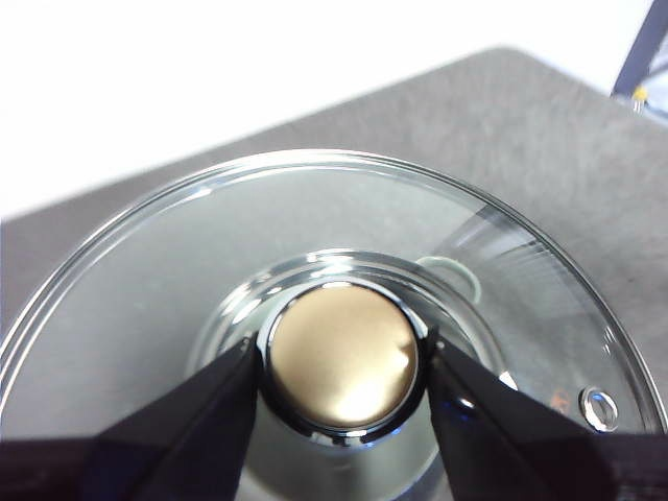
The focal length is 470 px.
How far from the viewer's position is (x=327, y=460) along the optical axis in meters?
0.134

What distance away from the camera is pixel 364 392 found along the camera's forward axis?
0.108m

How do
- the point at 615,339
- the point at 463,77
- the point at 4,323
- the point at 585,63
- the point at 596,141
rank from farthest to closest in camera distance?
1. the point at 585,63
2. the point at 463,77
3. the point at 596,141
4. the point at 4,323
5. the point at 615,339

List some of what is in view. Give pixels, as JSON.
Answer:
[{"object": "glass lid", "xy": [157, 283]}]

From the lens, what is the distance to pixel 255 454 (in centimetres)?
13.5

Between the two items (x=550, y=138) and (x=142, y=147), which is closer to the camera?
(x=142, y=147)

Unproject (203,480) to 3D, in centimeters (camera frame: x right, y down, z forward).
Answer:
(-2.6, 4.3, 8.8)

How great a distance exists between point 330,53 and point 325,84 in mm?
53

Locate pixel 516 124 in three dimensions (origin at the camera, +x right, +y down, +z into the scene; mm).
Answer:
(301, -218, 820)

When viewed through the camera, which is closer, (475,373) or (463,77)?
(475,373)

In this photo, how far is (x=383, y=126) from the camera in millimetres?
809

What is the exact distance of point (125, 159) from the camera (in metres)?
0.689

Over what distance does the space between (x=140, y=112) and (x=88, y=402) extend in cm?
52.2

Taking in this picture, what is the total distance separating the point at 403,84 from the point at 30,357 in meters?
0.851

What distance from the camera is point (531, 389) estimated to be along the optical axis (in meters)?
0.272

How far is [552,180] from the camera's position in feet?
2.376

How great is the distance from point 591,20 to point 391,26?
2.125 feet

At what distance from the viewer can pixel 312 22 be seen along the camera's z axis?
72.2 centimetres
